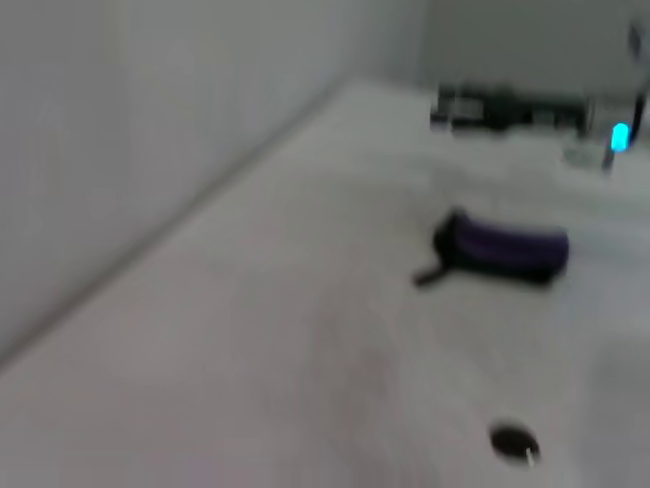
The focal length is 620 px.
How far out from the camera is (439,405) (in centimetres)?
48.5

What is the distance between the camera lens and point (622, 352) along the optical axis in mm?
536

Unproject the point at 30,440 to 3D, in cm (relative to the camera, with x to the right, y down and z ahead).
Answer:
(-20.8, 14.0, 45.2)

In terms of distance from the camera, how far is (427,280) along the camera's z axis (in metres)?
0.60

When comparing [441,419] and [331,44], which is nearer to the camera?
[441,419]

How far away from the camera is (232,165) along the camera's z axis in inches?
29.33

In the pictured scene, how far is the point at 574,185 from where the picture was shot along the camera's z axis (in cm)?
75.0

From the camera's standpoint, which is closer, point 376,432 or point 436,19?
point 376,432

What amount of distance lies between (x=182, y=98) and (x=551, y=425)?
1.437ft

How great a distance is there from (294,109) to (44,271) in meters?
0.43

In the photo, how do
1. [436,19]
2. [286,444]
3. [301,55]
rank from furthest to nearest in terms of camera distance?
[436,19]
[301,55]
[286,444]

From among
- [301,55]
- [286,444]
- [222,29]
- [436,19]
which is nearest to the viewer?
[286,444]

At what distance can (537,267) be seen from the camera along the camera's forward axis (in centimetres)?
60.5

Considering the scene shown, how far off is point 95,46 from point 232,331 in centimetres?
25.6

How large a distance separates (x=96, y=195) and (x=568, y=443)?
432 mm

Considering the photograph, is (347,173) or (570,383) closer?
(570,383)

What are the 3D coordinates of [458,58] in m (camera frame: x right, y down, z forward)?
(0.272, -0.366, 1.209)

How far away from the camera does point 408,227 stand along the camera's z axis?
2.217 feet

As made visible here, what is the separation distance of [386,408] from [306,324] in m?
0.11

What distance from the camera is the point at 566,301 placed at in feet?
1.92

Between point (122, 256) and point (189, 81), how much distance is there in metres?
0.18

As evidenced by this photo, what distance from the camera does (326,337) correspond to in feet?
1.77

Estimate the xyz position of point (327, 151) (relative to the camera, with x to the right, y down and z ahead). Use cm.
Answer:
(1.2, -12.4, 80.7)
